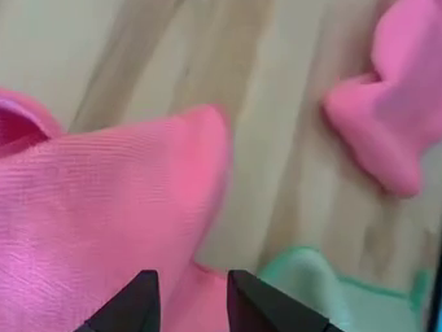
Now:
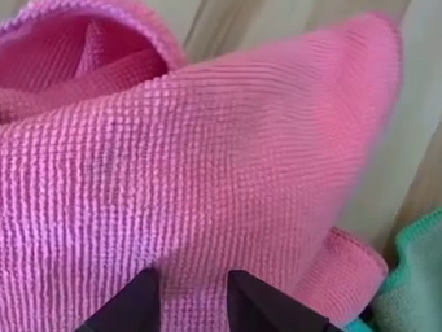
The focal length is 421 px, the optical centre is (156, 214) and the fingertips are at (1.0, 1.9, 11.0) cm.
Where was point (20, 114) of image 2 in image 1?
out of view
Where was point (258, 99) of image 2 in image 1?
[120, 160]
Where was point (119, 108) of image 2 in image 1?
[11, 165]
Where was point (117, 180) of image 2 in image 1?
[12, 219]
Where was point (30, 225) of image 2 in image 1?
out of view
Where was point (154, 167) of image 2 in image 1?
[42, 208]
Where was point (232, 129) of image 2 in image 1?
[102, 180]
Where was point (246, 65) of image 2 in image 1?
[110, 137]
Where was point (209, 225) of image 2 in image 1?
[89, 251]
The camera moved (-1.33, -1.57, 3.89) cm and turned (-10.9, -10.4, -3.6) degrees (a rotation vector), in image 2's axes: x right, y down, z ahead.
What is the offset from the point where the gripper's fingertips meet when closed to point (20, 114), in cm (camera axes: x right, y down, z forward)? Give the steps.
Same point in image 1: out of view, so can't triangulate
Estimated depth ≈ 11.9 cm
Right of the camera = (x - centre x) * depth / focal length = (20 - 156) * 11.9 / 421 = -3.8 cm
Down from the camera = (y - centre y) * depth / focal length = (114 - 214) * 11.9 / 421 = -2.8 cm
From the fingertips = (right, down, depth) - fingertips = (-3.8, -2.8, 11.9) - (1.0, 1.9, 11.0) = (-4.8, -4.7, 0.9) cm
Would closing now pinch that exact spot? no
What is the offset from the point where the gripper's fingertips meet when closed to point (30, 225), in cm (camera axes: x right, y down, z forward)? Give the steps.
Same point in image 1: out of view, so can't triangulate
Estimated depth ≈ 10.7 cm
Right of the camera = (x - centre x) * depth / focal length = (30 - 156) * 10.7 / 421 = -3.2 cm
Down from the camera = (y - centre y) * depth / focal length = (225 - 214) * 10.7 / 421 = 0.3 cm
From the fingertips = (right, down, depth) - fingertips = (-3.2, 0.3, 10.7) - (1.0, 1.9, 11.0) = (-4.2, -1.6, -0.3) cm
Would closing now pinch that exact spot? maybe
